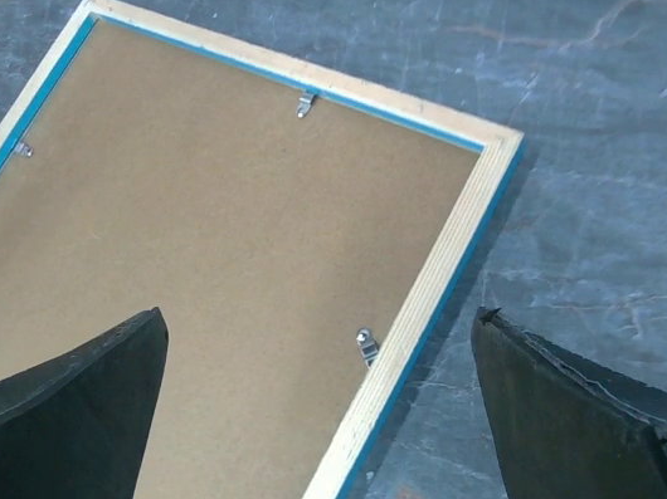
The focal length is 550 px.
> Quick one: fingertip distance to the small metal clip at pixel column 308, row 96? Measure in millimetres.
Distance is 216 mm.
